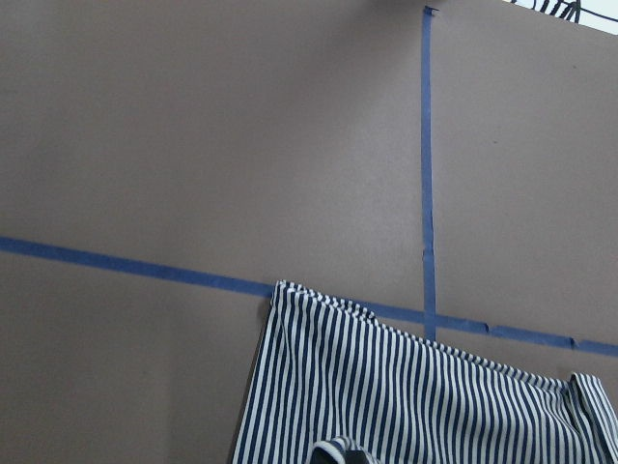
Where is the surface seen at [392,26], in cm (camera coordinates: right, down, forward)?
(8.8, -22.0, 47.5)

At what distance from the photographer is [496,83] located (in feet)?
1.564

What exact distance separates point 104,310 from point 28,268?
0.059 meters

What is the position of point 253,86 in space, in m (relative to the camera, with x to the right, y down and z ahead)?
(-0.050, -0.133, 0.404)

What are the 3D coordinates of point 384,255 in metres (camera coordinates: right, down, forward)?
(0.061, 0.017, 0.364)

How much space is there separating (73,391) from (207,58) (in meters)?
0.291

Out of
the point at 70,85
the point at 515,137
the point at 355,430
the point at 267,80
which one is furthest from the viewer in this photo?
the point at 515,137

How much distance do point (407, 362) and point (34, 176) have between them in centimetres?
30.5

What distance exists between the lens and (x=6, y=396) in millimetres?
270

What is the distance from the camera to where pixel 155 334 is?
0.303m

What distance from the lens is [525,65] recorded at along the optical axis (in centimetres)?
50.0

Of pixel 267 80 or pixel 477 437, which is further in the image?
pixel 267 80

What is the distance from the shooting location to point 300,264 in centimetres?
34.5

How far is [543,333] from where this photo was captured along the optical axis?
368 mm

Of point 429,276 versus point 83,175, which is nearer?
point 83,175

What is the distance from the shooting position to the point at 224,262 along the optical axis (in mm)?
333

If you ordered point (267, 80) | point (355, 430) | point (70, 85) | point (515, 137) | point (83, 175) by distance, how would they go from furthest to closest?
1. point (515, 137)
2. point (267, 80)
3. point (70, 85)
4. point (83, 175)
5. point (355, 430)

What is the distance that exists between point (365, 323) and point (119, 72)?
0.952ft

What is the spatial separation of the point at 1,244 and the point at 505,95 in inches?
18.66

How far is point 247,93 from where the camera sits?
1.313ft

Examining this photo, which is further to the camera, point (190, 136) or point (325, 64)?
point (325, 64)

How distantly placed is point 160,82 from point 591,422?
0.438m

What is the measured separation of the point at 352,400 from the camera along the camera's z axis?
308 mm
